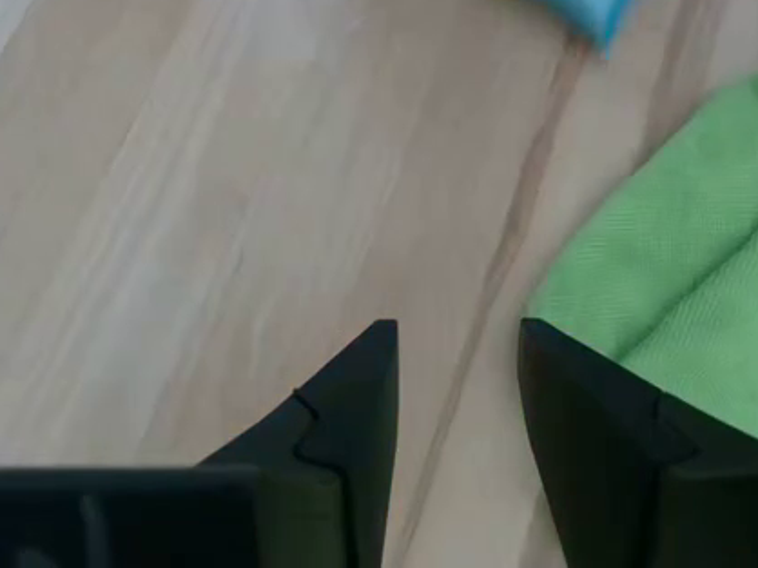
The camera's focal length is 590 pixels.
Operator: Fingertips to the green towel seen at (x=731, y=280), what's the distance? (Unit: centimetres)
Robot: ~16.6 centimetres.
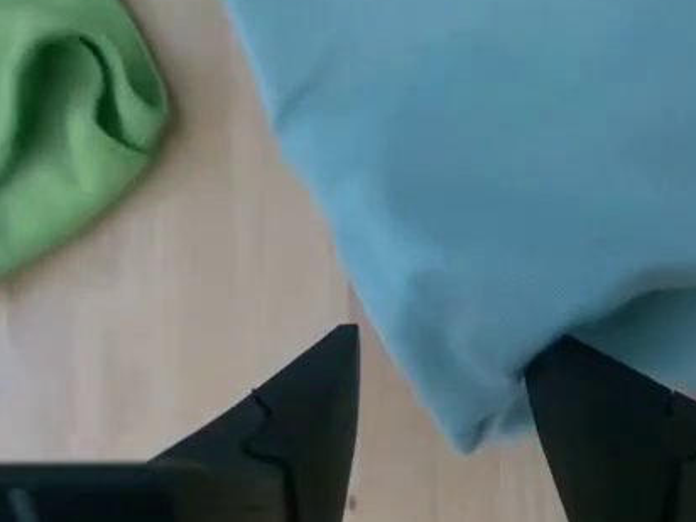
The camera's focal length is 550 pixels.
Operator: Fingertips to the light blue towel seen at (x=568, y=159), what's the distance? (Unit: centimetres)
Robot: ~5.4 centimetres.
